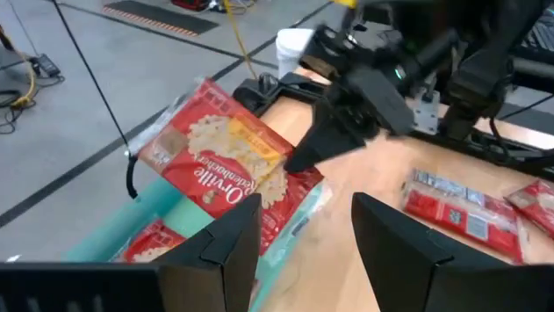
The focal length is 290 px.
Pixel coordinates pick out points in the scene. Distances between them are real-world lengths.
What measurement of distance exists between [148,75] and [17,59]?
0.896 meters

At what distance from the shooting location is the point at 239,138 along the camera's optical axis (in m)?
0.281

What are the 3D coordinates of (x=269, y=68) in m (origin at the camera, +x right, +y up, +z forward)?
(-0.064, 0.784, 2.580)

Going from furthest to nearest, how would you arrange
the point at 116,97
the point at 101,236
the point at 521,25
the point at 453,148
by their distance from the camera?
the point at 116,97 → the point at 453,148 → the point at 521,25 → the point at 101,236

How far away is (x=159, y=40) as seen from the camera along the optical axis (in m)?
2.864

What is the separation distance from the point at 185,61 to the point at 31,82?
113.6cm

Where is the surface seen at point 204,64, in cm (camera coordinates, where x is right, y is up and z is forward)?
(-65.4, 81.9, 256.5)

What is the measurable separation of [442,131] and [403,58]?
0.360m

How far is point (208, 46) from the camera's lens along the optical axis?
2852 mm

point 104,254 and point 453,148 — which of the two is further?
point 453,148

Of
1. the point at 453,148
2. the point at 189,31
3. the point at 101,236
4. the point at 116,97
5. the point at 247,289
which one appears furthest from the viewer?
the point at 189,31

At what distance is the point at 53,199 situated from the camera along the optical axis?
1.407 m

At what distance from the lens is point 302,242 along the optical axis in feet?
1.232

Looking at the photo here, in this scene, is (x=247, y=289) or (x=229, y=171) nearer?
(x=247, y=289)

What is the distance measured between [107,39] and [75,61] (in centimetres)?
49.5

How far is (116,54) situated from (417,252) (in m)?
3.106

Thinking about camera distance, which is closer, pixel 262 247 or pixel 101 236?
pixel 262 247

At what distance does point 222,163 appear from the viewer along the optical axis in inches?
10.81

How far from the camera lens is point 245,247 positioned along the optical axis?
0.079 metres

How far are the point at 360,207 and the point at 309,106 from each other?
54.4 cm

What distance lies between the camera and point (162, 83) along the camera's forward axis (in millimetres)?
2291

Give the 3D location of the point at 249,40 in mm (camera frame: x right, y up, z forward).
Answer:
(-289, 1219, 3029)

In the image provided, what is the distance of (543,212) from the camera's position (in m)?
0.425
